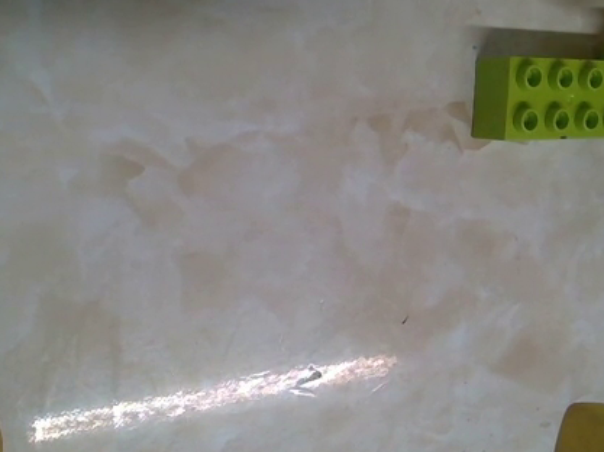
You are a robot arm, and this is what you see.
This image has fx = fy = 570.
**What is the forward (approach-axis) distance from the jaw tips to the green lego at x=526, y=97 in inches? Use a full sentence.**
Projected onto the approach axis, the distance from the fingertips to the green lego at x=526, y=97 comes to 5.8 in.

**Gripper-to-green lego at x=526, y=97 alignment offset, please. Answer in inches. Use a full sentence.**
You point straight at the green lego at x=526, y=97 after moving 3.7 in to the right and 0.7 in up.

